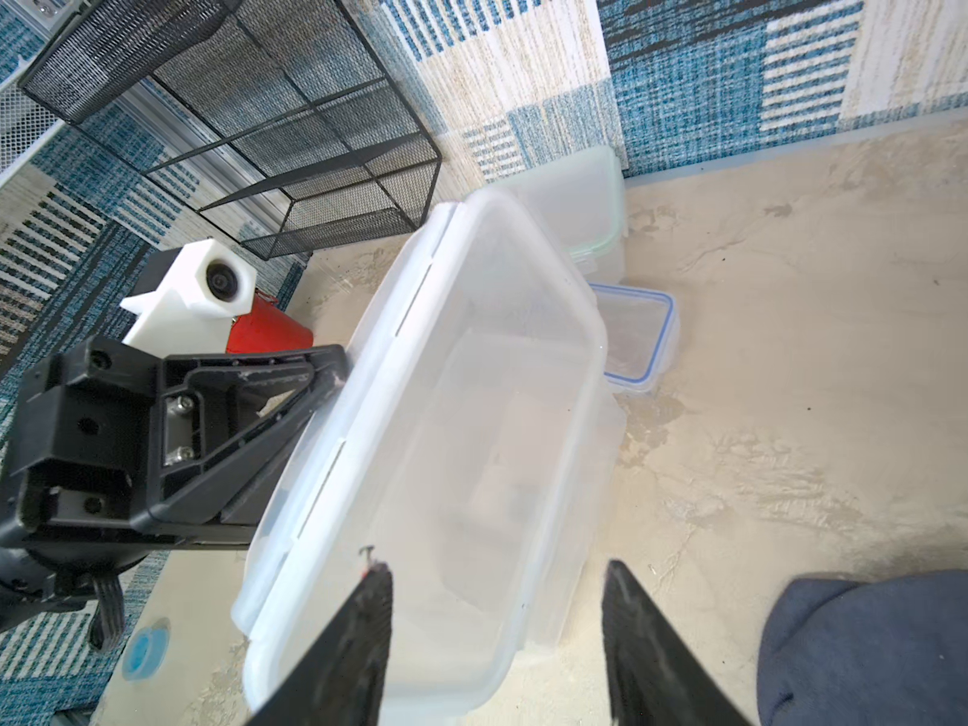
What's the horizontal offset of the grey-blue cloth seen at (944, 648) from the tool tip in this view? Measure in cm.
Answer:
24cm right
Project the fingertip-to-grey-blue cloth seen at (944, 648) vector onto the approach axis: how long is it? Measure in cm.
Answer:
7cm
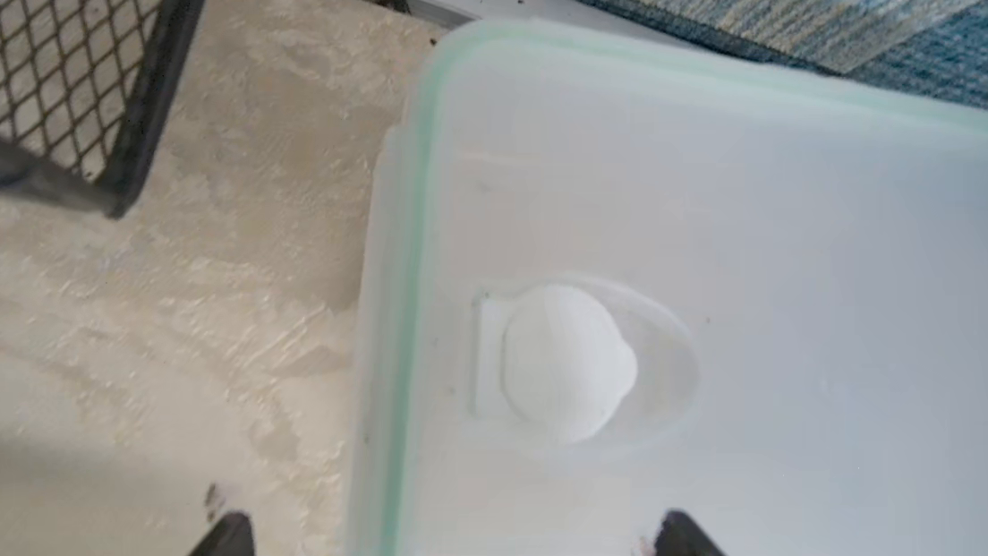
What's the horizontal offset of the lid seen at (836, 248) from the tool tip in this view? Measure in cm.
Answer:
9cm right
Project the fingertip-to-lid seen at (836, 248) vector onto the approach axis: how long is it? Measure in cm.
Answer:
6cm
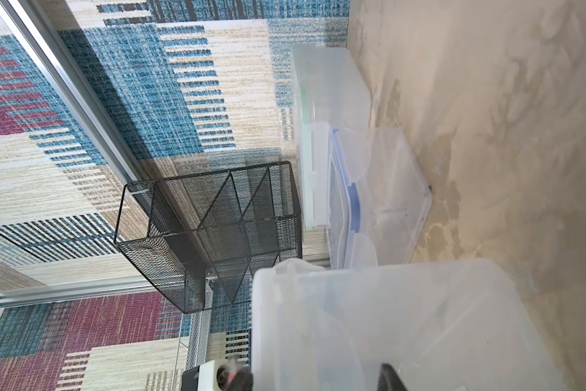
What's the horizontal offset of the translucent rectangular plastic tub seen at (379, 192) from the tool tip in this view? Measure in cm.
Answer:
4cm right
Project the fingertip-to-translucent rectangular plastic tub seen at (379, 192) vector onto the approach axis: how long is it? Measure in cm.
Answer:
11cm
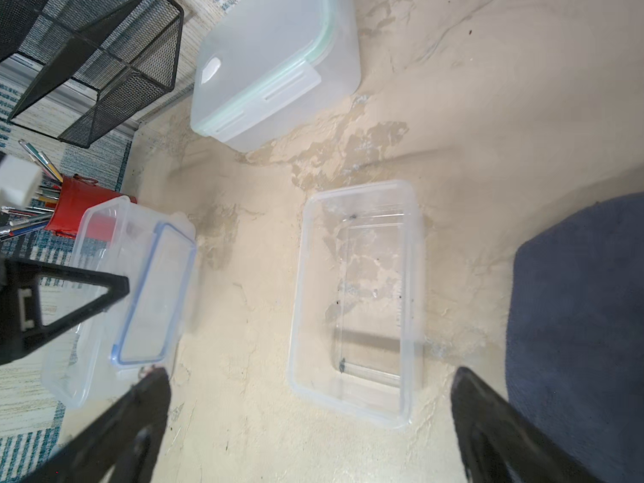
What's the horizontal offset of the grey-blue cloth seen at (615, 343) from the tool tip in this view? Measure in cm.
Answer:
14cm right
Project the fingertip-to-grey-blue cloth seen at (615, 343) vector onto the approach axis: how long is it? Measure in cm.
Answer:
3cm
